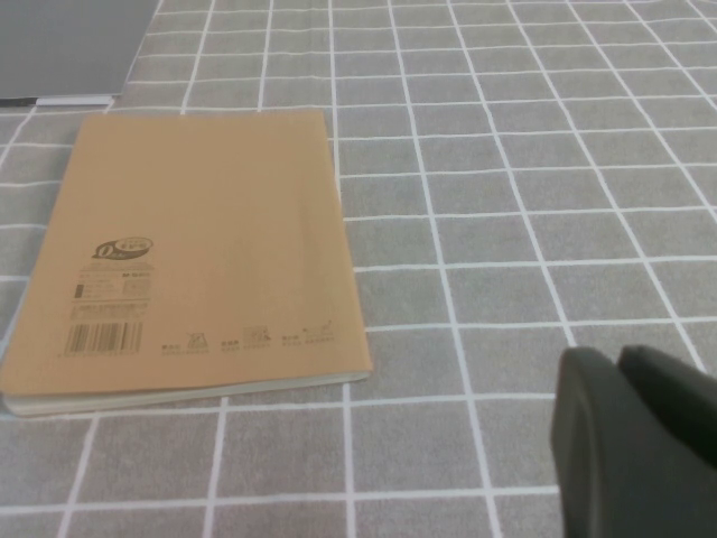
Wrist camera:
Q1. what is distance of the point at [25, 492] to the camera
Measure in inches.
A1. 10.0 in.

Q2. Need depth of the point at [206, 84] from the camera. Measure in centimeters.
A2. 48.2 cm.

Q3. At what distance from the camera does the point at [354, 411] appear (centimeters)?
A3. 27.4 cm.

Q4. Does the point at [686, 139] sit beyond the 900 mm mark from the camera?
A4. No.

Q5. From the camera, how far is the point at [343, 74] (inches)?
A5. 19.3 in.

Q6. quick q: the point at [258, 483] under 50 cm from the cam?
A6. Yes.

